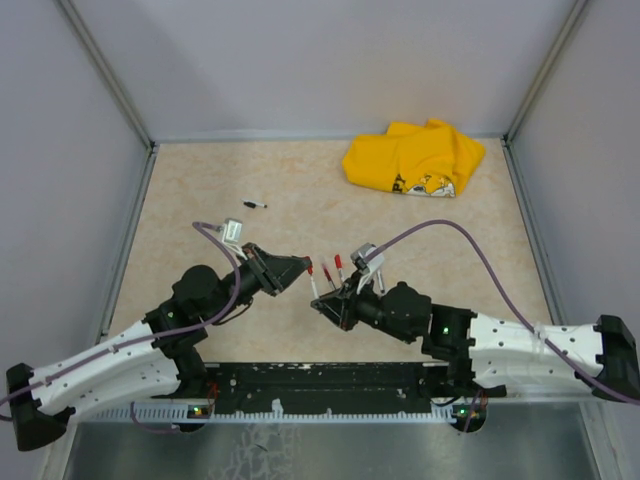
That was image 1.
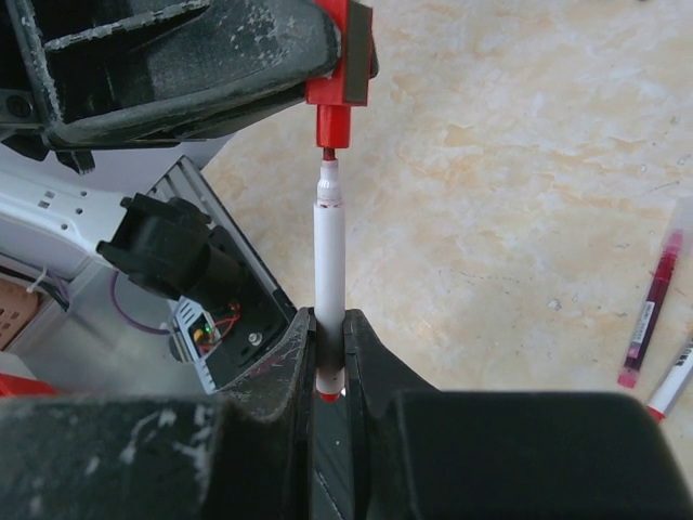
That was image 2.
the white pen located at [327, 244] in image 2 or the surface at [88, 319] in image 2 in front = The white pen located at [327, 244] in image 2.
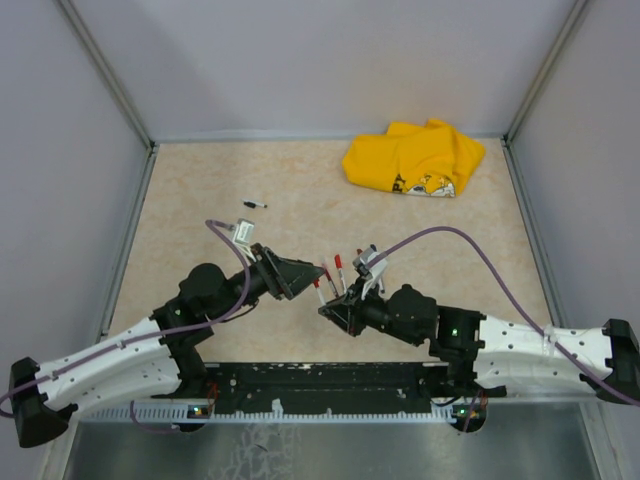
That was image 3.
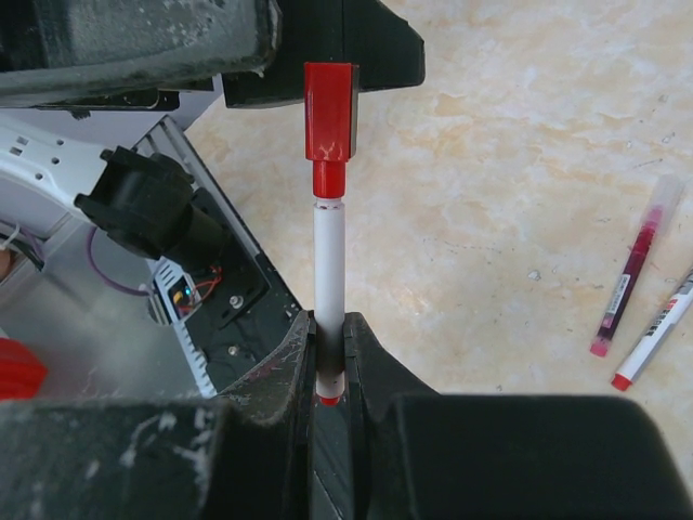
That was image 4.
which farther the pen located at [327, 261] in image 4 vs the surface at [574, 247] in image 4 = The surface at [574, 247] in image 4.
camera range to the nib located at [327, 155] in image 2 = 0.111 m.
